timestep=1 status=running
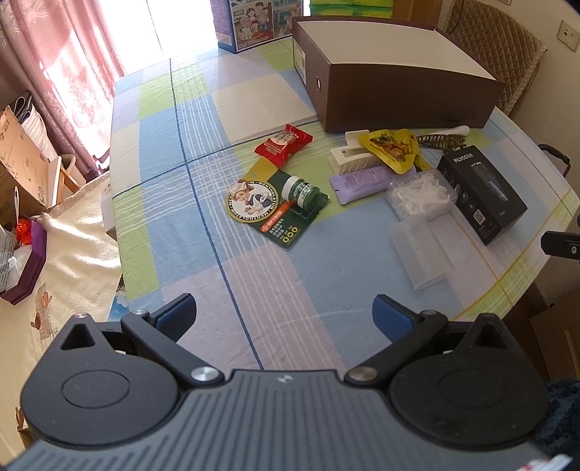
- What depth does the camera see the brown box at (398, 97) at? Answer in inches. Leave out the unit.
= 13.1
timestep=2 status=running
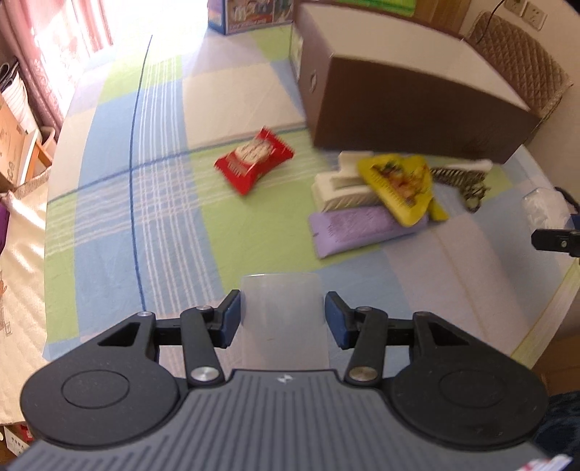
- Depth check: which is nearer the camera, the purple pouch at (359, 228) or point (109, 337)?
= point (109, 337)
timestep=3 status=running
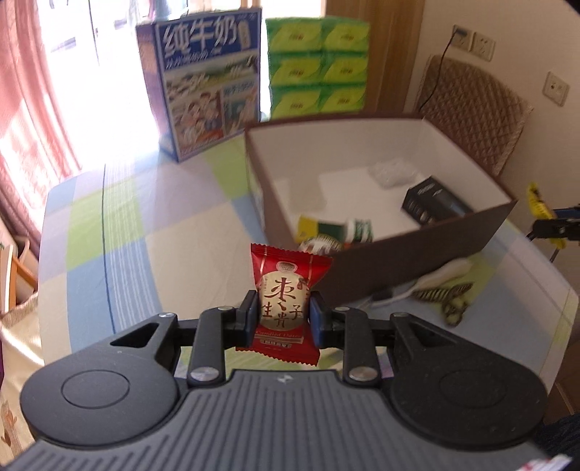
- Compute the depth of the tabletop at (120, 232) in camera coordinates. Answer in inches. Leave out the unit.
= 14.6
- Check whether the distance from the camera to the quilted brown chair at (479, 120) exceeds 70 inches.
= no
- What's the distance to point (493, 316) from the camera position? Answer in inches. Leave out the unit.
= 11.3
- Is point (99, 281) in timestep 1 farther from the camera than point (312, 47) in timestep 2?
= yes
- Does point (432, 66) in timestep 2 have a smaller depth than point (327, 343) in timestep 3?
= no
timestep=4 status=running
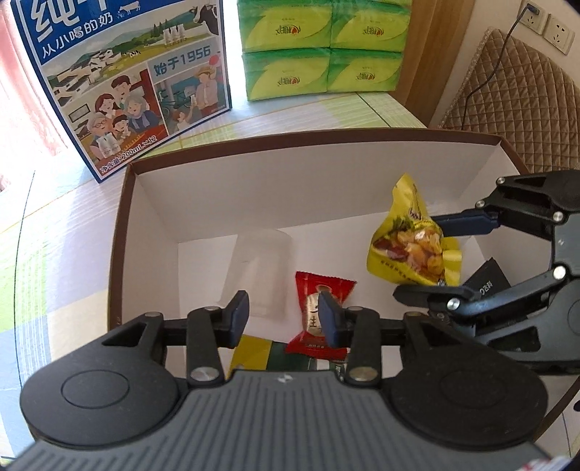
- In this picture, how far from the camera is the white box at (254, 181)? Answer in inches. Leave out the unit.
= 8.0
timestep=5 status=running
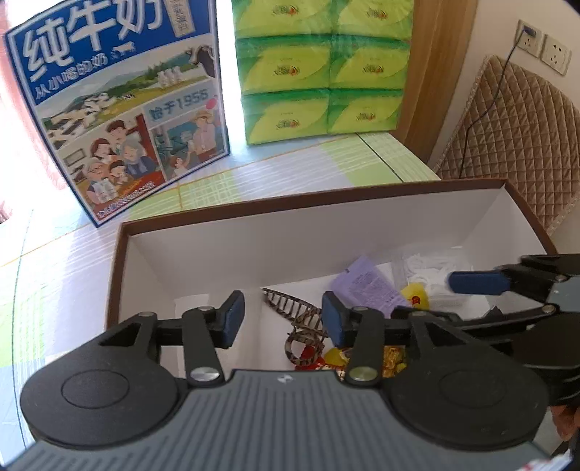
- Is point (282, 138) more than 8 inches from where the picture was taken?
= yes
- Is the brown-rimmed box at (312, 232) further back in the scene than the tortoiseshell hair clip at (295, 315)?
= no
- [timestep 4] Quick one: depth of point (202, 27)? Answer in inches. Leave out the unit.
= 9.4
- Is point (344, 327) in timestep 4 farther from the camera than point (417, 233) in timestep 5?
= no
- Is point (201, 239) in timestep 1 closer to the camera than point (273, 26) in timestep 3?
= yes
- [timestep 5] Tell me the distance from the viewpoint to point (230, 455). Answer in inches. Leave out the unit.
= 1.4
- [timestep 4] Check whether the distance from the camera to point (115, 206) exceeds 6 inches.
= yes
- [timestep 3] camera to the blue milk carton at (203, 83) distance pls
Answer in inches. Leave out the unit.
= 16.6
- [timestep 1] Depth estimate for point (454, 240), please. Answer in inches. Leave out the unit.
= 11.4
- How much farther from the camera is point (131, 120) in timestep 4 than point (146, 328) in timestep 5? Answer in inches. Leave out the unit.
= 7.6
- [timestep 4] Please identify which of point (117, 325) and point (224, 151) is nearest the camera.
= point (117, 325)
